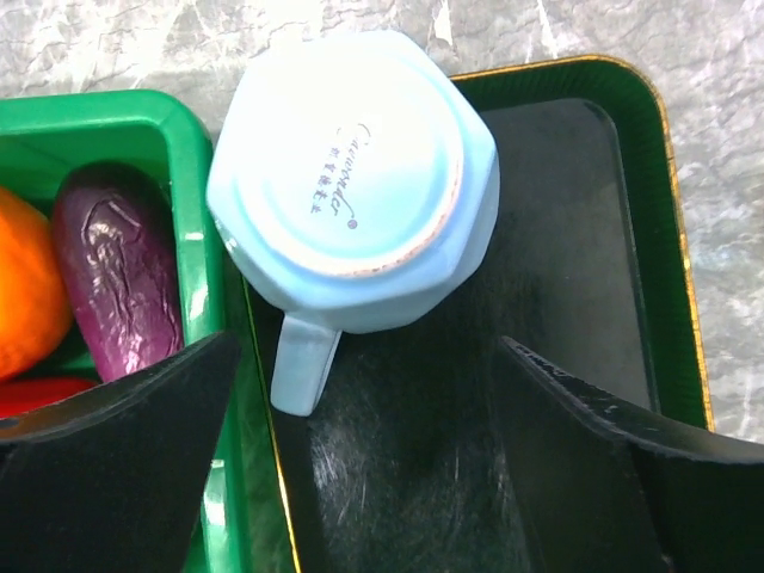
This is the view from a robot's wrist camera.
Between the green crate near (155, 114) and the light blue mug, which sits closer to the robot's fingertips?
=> the light blue mug
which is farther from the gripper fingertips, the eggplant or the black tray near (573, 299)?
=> the black tray
